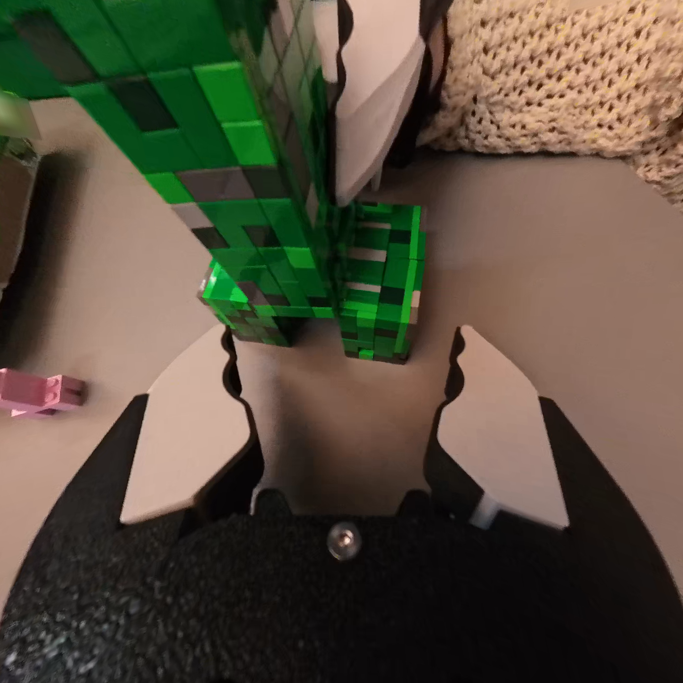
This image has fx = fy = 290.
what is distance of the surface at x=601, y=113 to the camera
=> about 187 mm
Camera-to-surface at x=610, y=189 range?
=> about 197 mm
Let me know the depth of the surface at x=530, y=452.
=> about 69 mm
